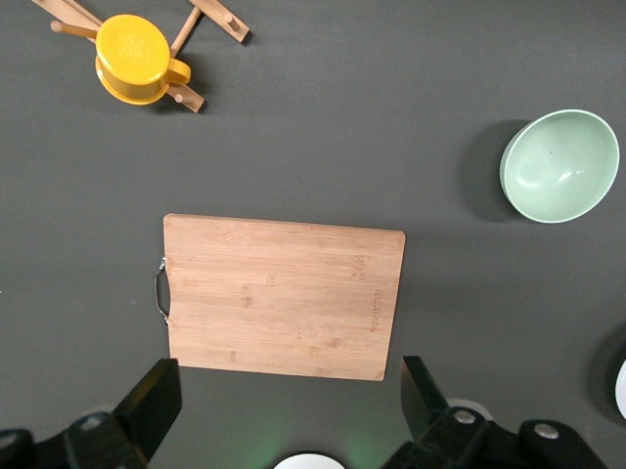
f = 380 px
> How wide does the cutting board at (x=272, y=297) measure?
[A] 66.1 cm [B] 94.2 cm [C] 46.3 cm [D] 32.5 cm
D
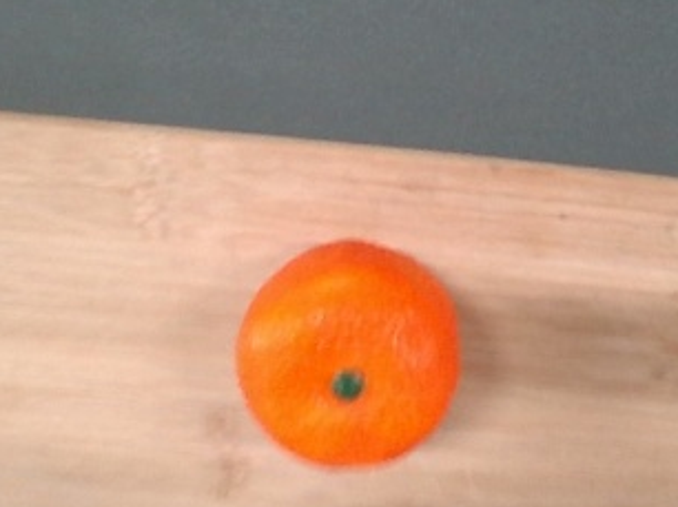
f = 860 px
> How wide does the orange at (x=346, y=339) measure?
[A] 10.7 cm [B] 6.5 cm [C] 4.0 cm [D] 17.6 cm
B
